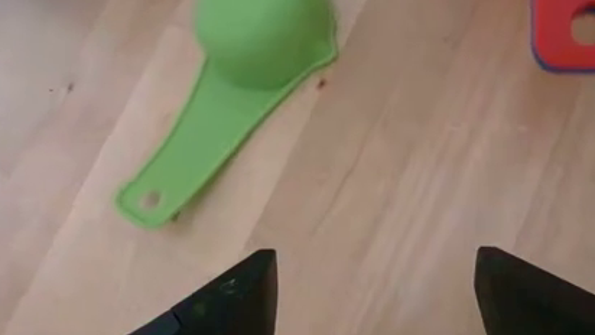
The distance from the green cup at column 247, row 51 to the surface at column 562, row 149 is 12.5 cm.
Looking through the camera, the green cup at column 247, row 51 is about 19.3 cm away.
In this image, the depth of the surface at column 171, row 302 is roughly 19.4 cm.
